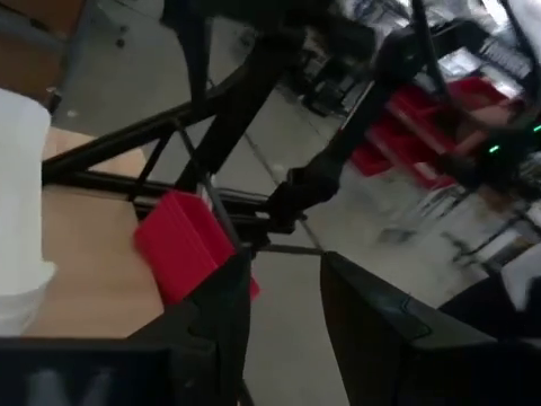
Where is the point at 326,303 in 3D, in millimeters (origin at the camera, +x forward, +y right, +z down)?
(99, 15, 27)

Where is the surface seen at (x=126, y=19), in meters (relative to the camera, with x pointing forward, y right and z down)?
(3.636, -1.457, -1.854)

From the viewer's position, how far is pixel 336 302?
9.1cm

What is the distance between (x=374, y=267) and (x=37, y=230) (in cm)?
289.3

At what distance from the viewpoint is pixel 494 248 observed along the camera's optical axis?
3.540 m

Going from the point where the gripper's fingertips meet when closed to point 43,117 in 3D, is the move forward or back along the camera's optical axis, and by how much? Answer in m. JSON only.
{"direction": "forward", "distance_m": 0.194}

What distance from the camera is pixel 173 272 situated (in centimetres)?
39.6

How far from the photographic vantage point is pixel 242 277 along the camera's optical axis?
0.084m

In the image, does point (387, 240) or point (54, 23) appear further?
point (387, 240)

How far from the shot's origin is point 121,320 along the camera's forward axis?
344mm

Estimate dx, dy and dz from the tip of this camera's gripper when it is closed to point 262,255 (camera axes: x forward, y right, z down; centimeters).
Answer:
(202.3, -5.7, 28.6)

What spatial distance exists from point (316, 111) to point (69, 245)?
182.79 inches

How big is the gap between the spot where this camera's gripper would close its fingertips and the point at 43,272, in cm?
19.2

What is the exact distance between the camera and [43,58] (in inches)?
71.24

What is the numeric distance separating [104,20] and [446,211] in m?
3.733

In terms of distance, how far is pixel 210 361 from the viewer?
53 millimetres

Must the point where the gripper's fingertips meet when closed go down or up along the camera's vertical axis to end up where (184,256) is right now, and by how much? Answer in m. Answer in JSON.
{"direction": "down", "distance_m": 0.038}

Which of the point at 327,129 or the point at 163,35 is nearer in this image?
the point at 163,35

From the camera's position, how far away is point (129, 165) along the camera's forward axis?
58.8 cm

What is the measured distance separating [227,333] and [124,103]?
8.685 feet

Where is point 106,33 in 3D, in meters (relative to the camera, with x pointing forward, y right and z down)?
(3.117, -1.429, -1.476)

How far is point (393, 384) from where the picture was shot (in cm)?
6.4

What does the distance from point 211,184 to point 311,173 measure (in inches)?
8.88

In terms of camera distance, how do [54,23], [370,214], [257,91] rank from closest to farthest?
[257,91]
[54,23]
[370,214]

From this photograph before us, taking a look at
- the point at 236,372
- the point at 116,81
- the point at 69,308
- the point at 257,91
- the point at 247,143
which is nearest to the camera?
the point at 236,372

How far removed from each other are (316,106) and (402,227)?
1.935m
